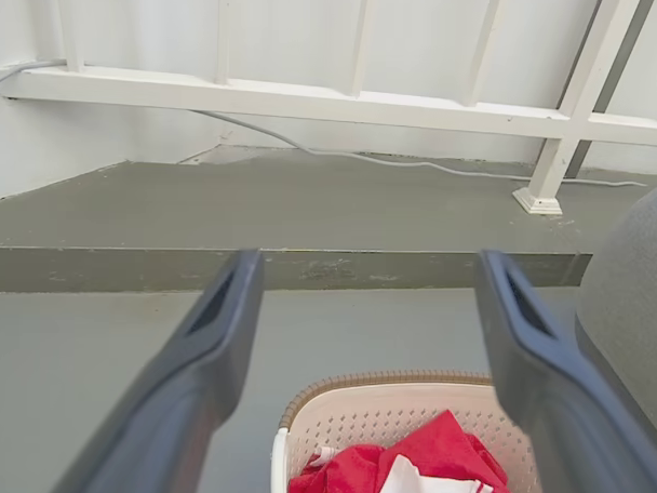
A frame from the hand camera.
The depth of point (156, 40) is 33.5 inches.
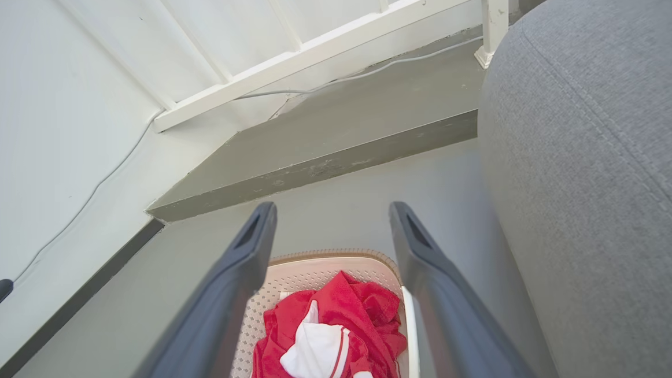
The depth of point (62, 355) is 27.4 inches.
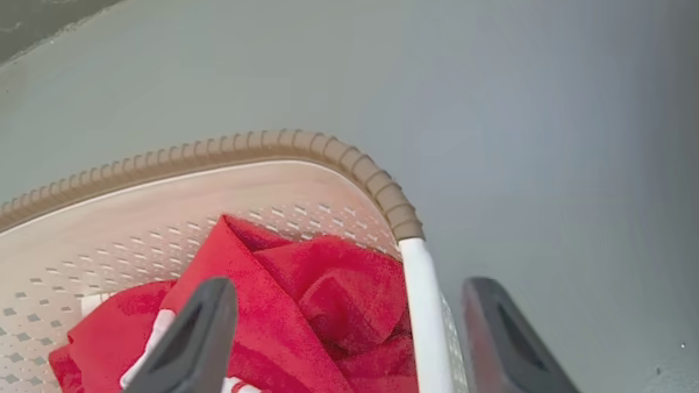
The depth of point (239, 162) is 9.3 inches.
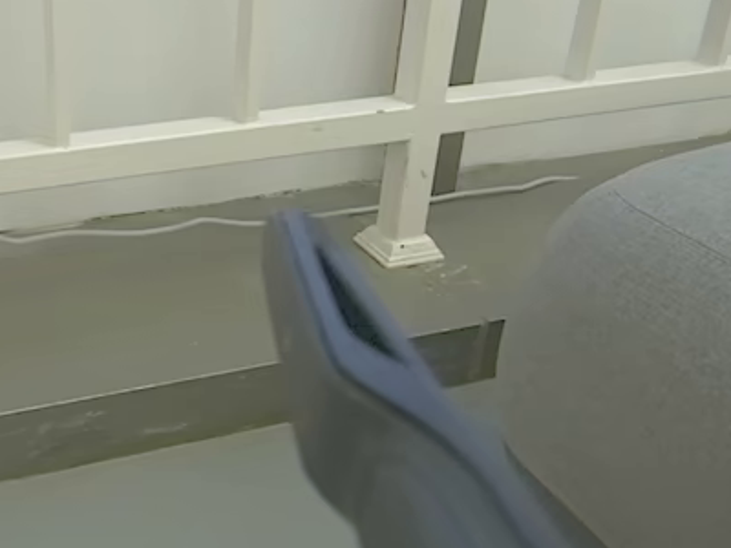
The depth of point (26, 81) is 39.3 inches.
